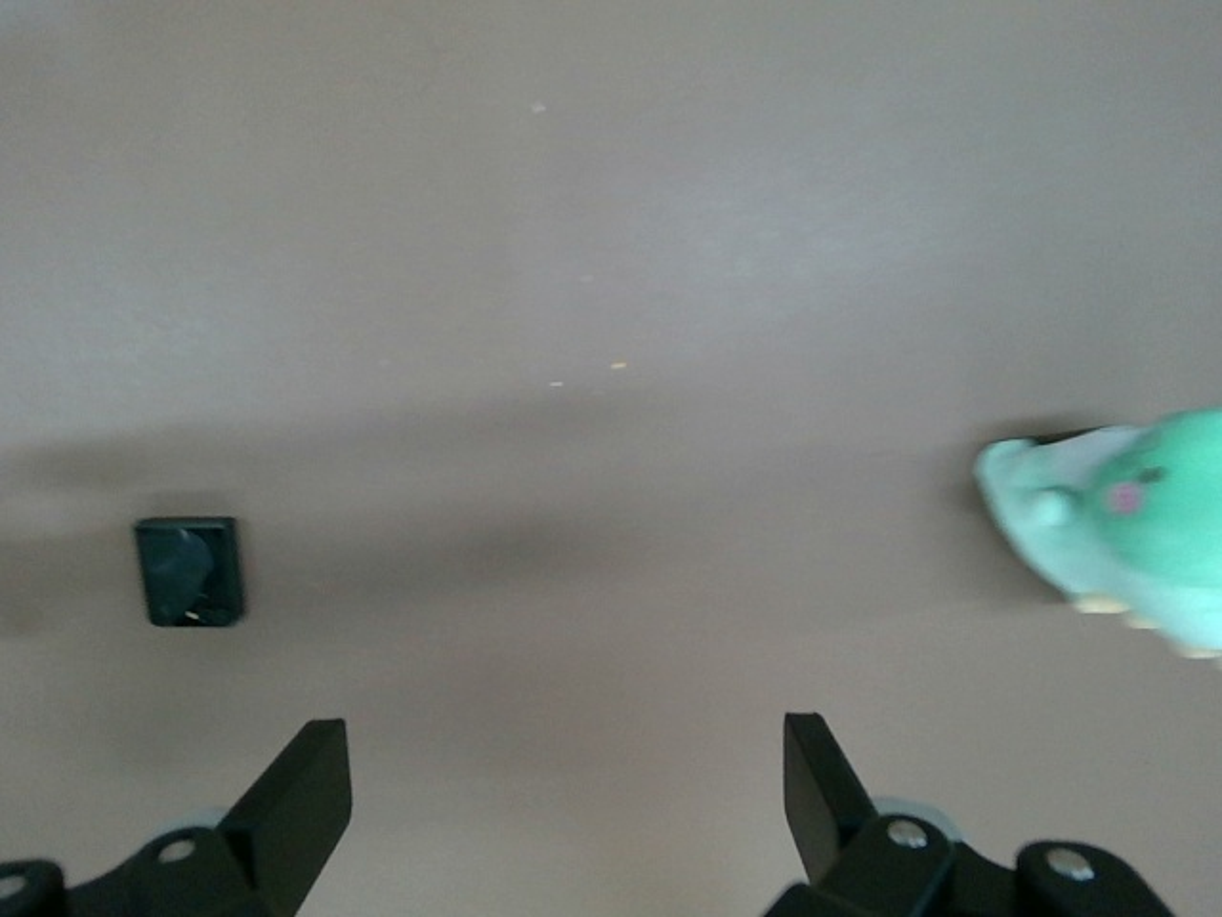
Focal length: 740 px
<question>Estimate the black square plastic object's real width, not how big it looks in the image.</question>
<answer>About 7 cm</answer>
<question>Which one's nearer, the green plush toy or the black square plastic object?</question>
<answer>The green plush toy</answer>
